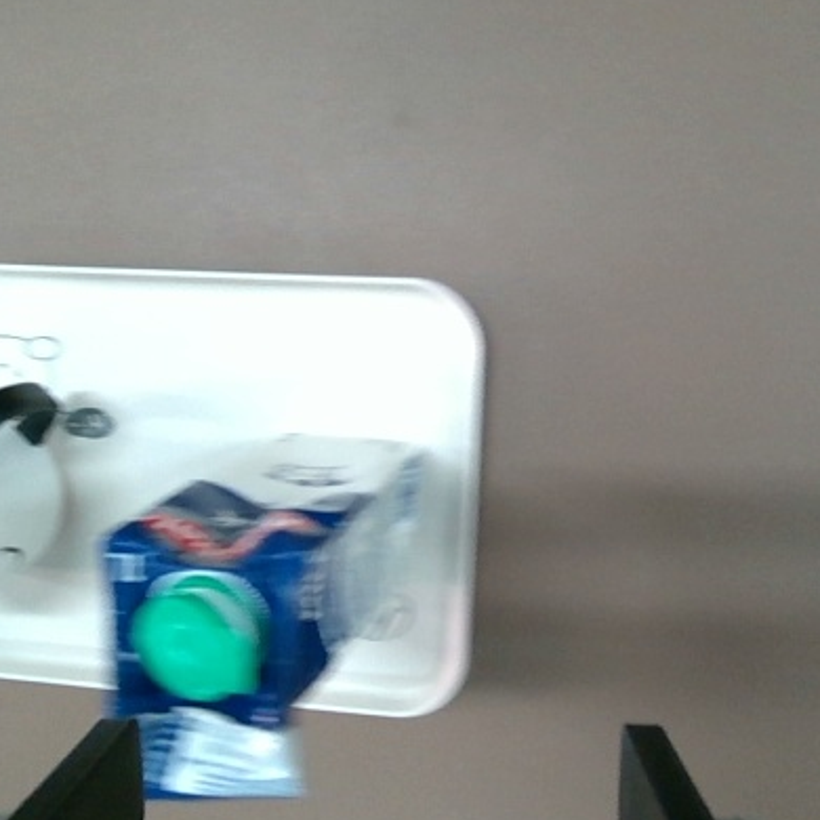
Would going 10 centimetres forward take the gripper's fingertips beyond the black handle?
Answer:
Nope
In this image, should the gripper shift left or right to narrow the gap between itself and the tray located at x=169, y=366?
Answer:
Left
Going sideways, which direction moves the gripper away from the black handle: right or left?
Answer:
Right
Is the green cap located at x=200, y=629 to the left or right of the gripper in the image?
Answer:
Left
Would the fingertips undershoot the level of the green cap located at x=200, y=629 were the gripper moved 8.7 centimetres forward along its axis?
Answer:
Nope
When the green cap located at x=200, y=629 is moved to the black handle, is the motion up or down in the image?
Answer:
Up
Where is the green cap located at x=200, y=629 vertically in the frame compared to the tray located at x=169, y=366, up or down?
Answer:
Down
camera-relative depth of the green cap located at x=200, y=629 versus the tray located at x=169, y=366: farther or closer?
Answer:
Closer
